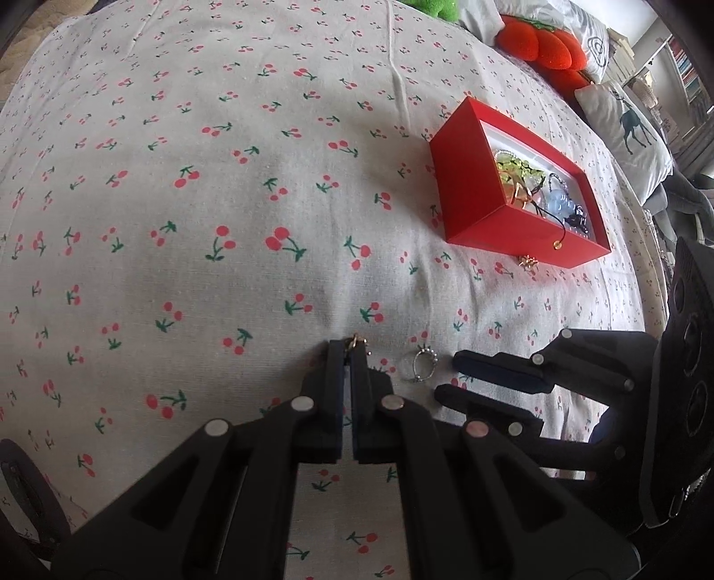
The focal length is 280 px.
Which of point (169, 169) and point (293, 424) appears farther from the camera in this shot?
point (169, 169)

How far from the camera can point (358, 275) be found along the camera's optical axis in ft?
0.430

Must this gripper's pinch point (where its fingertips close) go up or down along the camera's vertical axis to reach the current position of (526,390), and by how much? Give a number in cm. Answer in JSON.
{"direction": "down", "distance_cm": 2.2}

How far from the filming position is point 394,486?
0.343 ft

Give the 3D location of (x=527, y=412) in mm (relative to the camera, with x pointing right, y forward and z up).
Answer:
(85, 96, -62)

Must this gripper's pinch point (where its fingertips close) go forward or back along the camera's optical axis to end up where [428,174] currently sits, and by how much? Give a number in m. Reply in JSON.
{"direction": "forward", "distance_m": 0.049}

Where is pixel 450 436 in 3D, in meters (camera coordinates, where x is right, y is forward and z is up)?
(0.031, 0.066, -0.045)

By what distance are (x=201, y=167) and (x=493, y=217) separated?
161 mm

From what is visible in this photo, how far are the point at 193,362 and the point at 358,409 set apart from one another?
7.0cm

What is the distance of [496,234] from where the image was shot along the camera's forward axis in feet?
0.504

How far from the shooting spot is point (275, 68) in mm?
161

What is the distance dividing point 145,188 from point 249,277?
0.079 m

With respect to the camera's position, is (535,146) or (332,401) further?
(535,146)

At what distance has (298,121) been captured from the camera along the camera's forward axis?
0.500ft

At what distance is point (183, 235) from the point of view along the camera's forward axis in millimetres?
110

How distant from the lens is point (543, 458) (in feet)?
0.241

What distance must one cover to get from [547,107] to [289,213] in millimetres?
527

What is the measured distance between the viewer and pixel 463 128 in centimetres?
15.1

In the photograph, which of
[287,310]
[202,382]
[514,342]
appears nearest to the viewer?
[202,382]

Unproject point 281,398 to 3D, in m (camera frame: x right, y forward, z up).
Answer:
(-0.026, 0.105, -0.049)

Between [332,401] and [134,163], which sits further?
[134,163]

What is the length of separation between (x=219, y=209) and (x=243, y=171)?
2.6 cm

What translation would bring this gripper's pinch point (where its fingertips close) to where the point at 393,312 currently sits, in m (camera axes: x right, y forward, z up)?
(0.024, 0.003, 0.019)

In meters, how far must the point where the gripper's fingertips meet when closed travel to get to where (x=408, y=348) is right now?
0.032

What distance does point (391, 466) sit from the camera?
0.109 metres

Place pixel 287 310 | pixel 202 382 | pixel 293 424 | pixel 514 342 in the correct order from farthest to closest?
1. pixel 514 342
2. pixel 287 310
3. pixel 202 382
4. pixel 293 424
